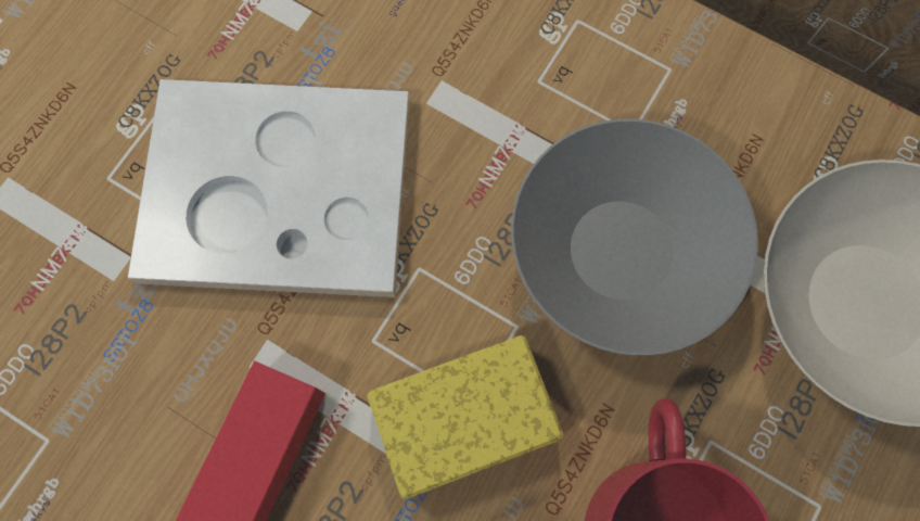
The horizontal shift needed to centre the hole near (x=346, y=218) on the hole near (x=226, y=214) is 0.077 meters.
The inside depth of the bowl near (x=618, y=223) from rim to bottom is 0.039 meters.
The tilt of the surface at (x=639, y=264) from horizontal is 0 degrees.
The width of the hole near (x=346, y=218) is 0.029 meters.
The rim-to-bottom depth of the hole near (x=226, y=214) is 0.009 meters.
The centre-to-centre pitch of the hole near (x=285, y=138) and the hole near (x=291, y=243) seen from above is 0.072 meters.
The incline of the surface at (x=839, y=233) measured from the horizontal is 34 degrees.
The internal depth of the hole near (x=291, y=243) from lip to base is 0.014 meters.
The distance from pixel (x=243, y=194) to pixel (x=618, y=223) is 0.246 meters.
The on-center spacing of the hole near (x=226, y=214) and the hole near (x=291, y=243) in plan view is 0.047 meters.
